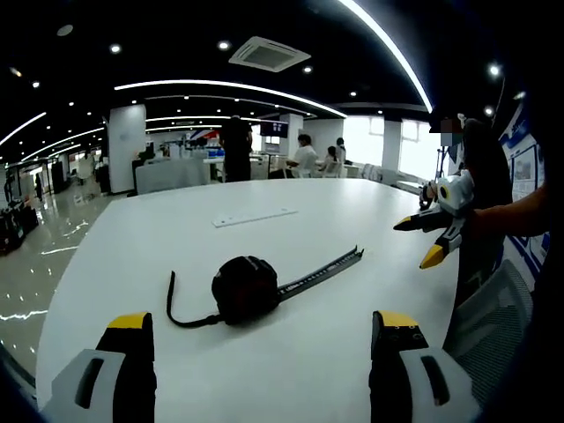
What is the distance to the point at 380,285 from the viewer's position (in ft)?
0.983

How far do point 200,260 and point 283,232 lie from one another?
0.773 feet

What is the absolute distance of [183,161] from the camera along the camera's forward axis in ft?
3.321

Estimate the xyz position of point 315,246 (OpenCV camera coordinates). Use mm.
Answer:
(105, 56, 442)

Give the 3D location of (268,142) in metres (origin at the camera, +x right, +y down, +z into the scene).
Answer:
(-0.078, -1.966, 4.272)

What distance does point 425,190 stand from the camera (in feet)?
2.558

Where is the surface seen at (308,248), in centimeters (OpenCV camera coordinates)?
(8.7, 5.9, 43.1)

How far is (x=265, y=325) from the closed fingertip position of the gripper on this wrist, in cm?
14.1

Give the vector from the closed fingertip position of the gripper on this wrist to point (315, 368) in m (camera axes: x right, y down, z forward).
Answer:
(0.048, 0.112, 0.050)

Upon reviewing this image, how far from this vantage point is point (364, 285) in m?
0.304

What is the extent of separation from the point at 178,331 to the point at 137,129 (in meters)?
6.133

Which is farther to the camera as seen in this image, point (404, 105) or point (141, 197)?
point (404, 105)

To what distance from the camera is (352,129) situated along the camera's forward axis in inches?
213.93

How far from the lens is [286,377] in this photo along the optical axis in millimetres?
156

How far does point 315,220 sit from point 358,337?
42.6 centimetres

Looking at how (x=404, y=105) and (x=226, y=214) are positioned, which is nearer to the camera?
(x=226, y=214)

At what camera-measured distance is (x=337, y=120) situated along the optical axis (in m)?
5.865

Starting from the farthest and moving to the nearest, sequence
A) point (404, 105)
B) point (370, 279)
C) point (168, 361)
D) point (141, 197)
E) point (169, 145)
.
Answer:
point (169, 145), point (404, 105), point (141, 197), point (370, 279), point (168, 361)

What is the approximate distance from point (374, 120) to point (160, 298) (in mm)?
6588

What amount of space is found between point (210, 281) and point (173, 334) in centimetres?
12.5

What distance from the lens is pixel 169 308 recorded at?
0.231m

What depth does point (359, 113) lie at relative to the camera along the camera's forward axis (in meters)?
4.986

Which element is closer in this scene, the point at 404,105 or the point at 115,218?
the point at 115,218

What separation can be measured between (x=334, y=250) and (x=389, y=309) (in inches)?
7.98

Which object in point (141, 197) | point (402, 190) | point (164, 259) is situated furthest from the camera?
point (402, 190)

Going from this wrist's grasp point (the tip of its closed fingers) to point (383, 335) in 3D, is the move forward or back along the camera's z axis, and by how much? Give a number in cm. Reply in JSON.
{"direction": "back", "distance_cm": 4.7}

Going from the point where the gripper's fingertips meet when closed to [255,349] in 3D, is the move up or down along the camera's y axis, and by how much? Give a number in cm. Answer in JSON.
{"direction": "down", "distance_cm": 9.7}
